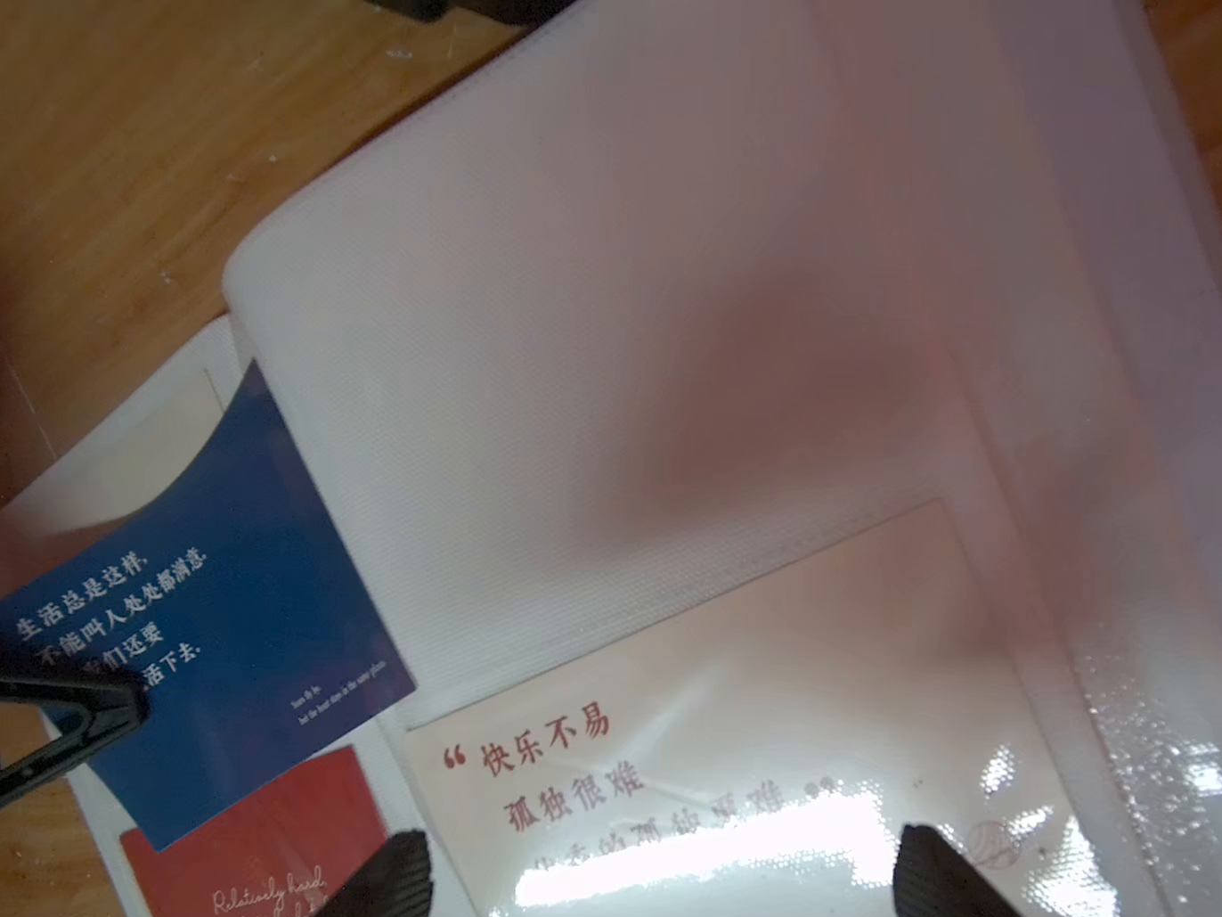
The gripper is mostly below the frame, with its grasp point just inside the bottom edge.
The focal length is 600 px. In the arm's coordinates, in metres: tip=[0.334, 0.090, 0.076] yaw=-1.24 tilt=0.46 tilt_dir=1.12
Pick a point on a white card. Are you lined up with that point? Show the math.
White card: pixel (707, 687)
Going straight down, the gripper lands at: (742, 723)
Gap right in the picture: about -0.009 m
Gap up in the picture: about 0.007 m
Picture right, in the arm's axes = (cos(yaw), sin(yaw)) = (cos(-1.24), sin(-1.24)) = (0.325, -0.946)
Picture up, in the arm's axes = (-sin(yaw), cos(yaw)) = (0.946, 0.325)
Move = gap right * picture right + gap up * picture up = -0.009 * (0.325, -0.946) + 0.007 * (0.946, 0.325) = (0.004, 0.011) m
Target = tip + move = (0.334, 0.090) + (0.004, 0.011) = (0.338, 0.101) m
Length of the move = sqrt(0.004^2 + 0.011^2) = 0.012 m
Lined up (within 0.02 m)? 0.012 < 0.02, so yes
